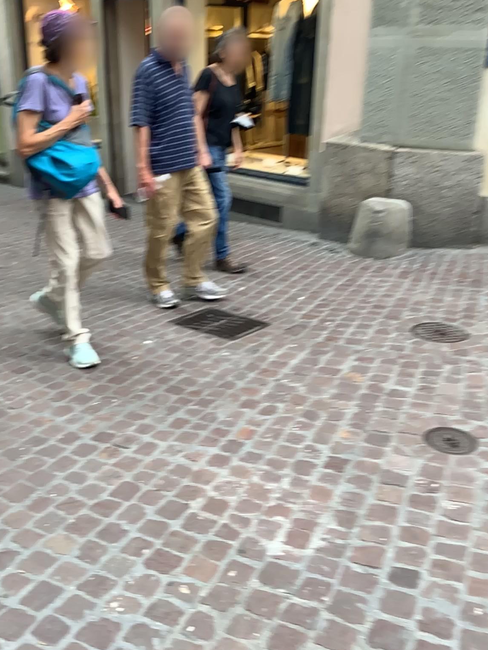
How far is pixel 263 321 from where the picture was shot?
4028 mm

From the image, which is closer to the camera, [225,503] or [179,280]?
[225,503]

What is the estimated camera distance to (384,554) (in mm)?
2090

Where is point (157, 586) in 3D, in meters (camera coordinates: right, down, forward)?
(-0.24, 0.74, 1.94)

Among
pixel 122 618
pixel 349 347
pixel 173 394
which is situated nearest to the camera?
pixel 122 618

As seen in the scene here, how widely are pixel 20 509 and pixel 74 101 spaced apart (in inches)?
74.5

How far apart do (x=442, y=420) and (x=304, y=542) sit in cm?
100

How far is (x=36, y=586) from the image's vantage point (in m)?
1.93

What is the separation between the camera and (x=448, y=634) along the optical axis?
5.89ft

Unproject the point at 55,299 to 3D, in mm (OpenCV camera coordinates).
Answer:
(-943, -128, 3373)

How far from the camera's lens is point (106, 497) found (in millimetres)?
2356

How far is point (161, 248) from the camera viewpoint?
421 cm

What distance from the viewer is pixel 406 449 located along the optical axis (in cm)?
267

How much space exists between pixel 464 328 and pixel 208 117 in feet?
7.42

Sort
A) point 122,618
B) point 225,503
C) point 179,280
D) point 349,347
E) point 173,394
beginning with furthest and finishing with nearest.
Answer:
1. point 179,280
2. point 349,347
3. point 173,394
4. point 225,503
5. point 122,618

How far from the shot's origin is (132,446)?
2.69 m

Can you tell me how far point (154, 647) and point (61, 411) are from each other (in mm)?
1426

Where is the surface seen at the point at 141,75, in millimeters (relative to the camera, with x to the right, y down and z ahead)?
(-591, -1442, 3869)

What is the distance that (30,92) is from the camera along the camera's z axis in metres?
3.07

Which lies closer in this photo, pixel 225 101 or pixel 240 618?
pixel 240 618

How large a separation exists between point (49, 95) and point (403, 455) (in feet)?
7.24

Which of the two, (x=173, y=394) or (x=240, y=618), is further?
(x=173, y=394)

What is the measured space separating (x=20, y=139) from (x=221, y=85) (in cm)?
205
